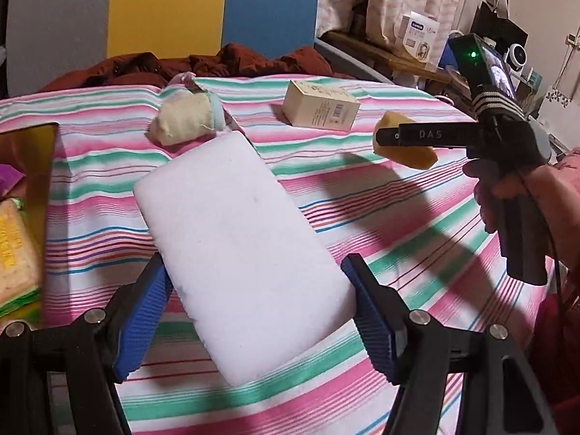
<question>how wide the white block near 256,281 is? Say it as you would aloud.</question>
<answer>two inches</answer>
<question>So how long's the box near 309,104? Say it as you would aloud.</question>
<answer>four inches</answer>
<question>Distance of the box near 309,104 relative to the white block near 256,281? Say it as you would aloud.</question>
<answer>twelve inches</answer>
